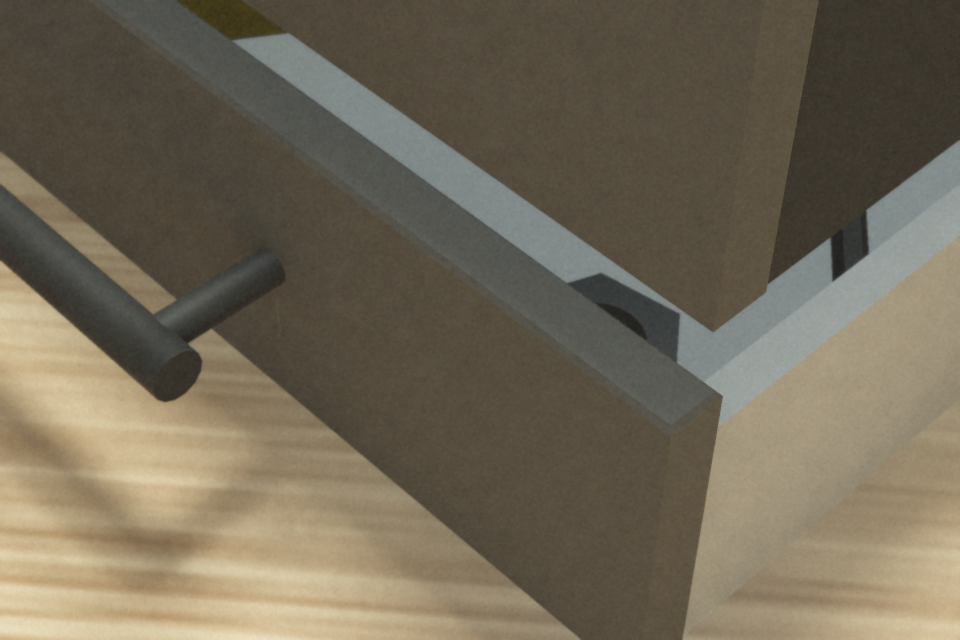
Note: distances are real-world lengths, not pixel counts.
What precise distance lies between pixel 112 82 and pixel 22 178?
0.086 m

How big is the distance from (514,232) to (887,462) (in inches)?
3.62

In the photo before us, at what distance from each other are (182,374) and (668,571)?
0.092 metres

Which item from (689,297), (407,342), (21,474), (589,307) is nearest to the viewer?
(689,297)

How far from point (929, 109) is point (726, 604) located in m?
0.115

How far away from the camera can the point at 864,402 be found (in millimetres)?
358

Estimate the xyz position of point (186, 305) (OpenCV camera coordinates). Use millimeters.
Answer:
(-53, -3, 355)

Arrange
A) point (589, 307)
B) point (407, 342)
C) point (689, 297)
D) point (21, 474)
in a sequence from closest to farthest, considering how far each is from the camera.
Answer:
point (689, 297), point (589, 307), point (407, 342), point (21, 474)

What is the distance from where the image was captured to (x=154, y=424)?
0.405m

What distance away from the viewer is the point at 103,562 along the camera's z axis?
38.1 cm

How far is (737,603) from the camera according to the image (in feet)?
1.239

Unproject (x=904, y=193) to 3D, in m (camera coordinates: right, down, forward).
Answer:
(0.093, -0.028, 0.435)

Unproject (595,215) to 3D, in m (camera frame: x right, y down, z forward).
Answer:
(0.017, -0.016, 0.295)

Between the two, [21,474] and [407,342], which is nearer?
[407,342]

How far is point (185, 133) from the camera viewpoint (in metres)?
0.367

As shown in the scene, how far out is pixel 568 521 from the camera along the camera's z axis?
0.334m

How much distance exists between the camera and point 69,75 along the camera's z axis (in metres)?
0.392

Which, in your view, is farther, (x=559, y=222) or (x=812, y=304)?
(x=812, y=304)

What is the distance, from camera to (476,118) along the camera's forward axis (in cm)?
30.5

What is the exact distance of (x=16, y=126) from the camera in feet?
1.396

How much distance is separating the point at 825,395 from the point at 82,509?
0.149 meters

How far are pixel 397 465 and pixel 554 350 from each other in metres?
0.072

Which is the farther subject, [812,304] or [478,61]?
[812,304]
